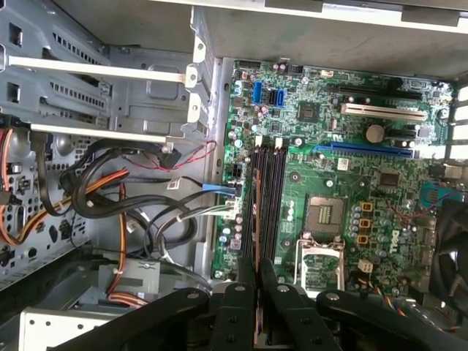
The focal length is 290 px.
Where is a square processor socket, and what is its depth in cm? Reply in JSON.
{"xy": [324, 219], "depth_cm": 32.1}
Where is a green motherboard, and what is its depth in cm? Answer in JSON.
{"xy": [361, 135], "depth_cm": 31.5}
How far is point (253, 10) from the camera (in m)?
0.159
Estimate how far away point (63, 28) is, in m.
0.226
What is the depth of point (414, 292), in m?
0.317
